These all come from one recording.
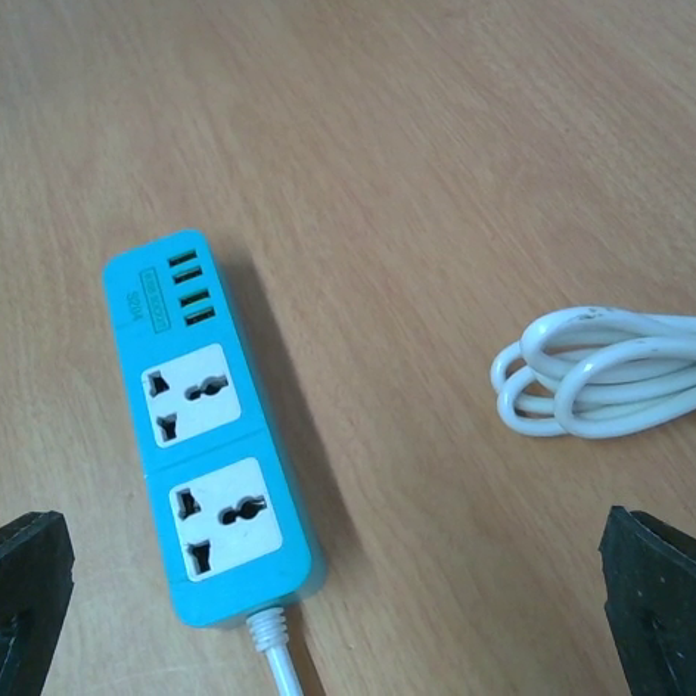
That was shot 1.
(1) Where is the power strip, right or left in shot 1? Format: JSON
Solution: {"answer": "left"}
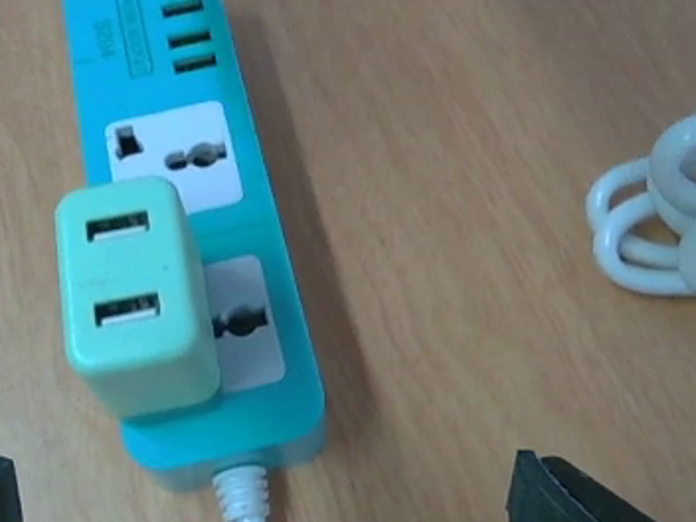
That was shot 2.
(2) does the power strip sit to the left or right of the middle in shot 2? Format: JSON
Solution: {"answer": "left"}
